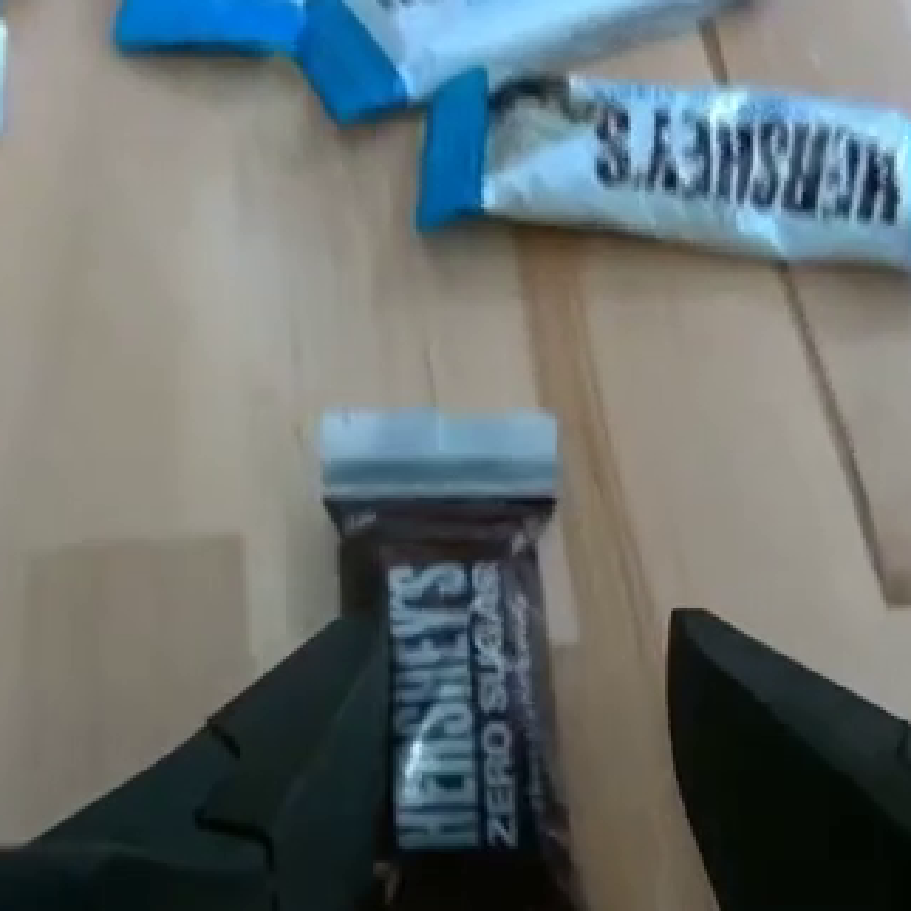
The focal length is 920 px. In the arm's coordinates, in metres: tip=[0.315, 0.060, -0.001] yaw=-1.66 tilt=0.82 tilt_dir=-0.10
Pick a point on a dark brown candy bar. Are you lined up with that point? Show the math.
Dark brown candy bar: pixel (456, 742)
Going straight down, the gripper lands at: (548, 670)
Error right in the image ≈ -0.011 m
Error up in the image ≈ -0.009 m
Image right, in the arm's axes = (cos(yaw), sin(yaw)) = (cos(-1.66), sin(-1.66)) = (-0.089, -0.996)
Image up, in the arm's axes = (-sin(yaw), cos(yaw)) = (0.996, -0.089)
Move = error right × image right + error up × image up = -0.011 × (-0.089, -0.996) + (-0.009) × (0.996, -0.089) = (-0.008, 0.012) m
Goal = tip + move = (0.315, 0.060) + (-0.008, 0.012) = (0.307, 0.072) m
Distance to move = √((-0.008)² + 0.012²) = 0.014 m
Lined up (within 0.02 m)? 0.014 < 0.02, so yes
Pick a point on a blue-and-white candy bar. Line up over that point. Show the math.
Blue-and-white candy bar: pixel (700, 168)
Going straight down, the gripper lands at: (548, 670)
Error right in the image ≈ 0.025 m
Error up in the image ≈ 0.078 m
Image right, in the arm's axes = (cos(yaw), sin(yaw)) = (cos(-1.66), sin(-1.66)) = (-0.089, -0.996)
Image up, in the arm's axes = (-sin(yaw), cos(yaw)) = (0.996, -0.089)
Move = error right × image right + error up × image up = 0.025 × (-0.089, -0.996) + 0.078 × (0.996, -0.089) = (0.075, -0.032) m
Goal = tip + move = (0.315, 0.060) + (0.075, -0.032) = (0.390, 0.028) m
Distance to move = √(0.075² + (-0.032)²) = 0.082 m
Lined up before moving (within 0.02 m)? 0.082 ≥ 0.02, so no
